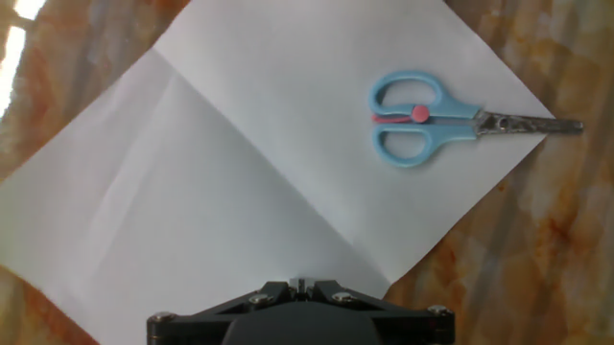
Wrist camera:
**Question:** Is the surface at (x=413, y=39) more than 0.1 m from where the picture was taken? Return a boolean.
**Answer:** True

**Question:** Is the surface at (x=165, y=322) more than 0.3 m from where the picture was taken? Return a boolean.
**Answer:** False

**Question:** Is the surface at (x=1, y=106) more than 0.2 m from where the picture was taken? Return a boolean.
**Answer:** True

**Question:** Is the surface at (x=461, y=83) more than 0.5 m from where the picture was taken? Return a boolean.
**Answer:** False

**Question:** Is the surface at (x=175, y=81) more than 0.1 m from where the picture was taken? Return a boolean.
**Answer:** True

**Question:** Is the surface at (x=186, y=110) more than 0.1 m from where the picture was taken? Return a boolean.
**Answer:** True

